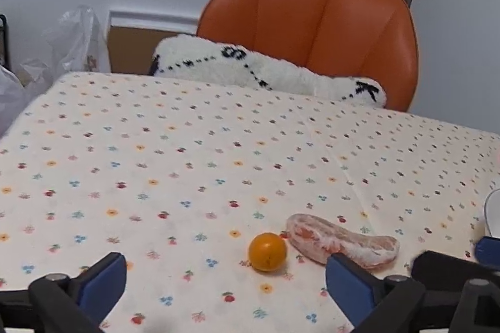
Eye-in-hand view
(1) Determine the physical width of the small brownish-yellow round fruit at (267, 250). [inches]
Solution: Somewhere near 1.0 in.
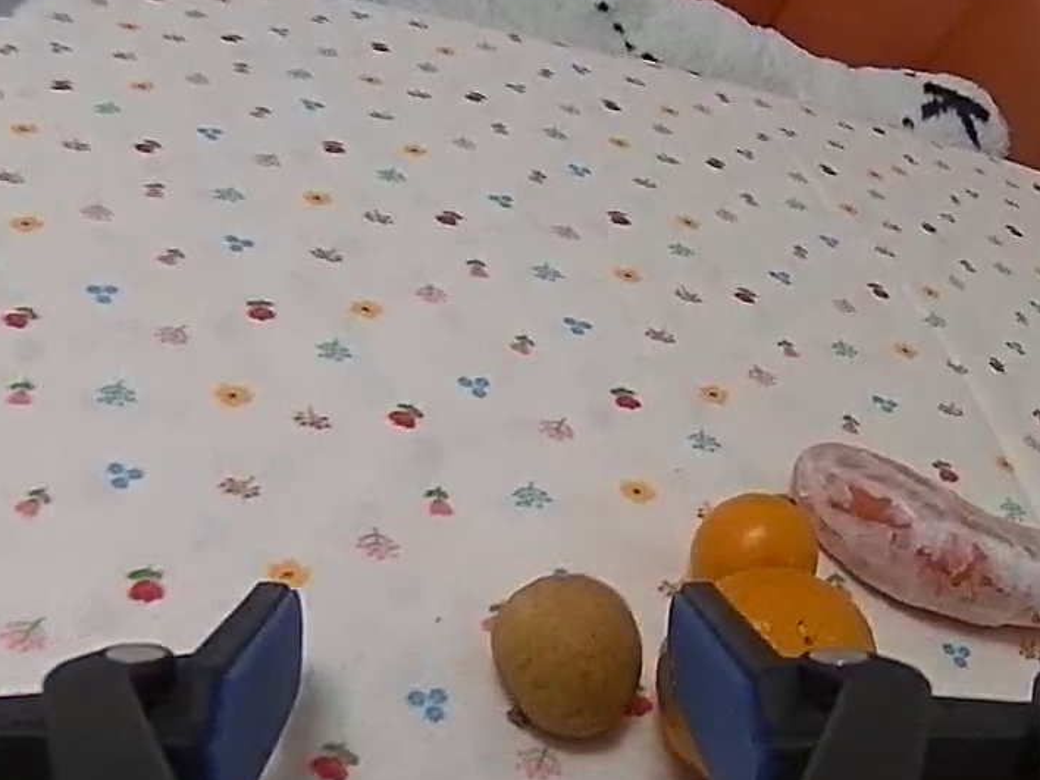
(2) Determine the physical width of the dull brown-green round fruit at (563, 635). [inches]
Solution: Somewhere near 1.0 in.
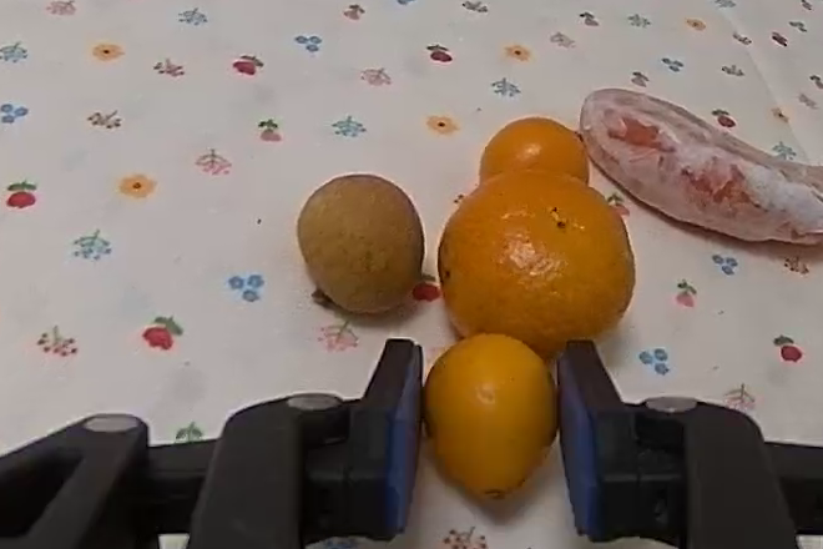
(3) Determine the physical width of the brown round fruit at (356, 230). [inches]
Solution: Somewhere near 1.0 in.
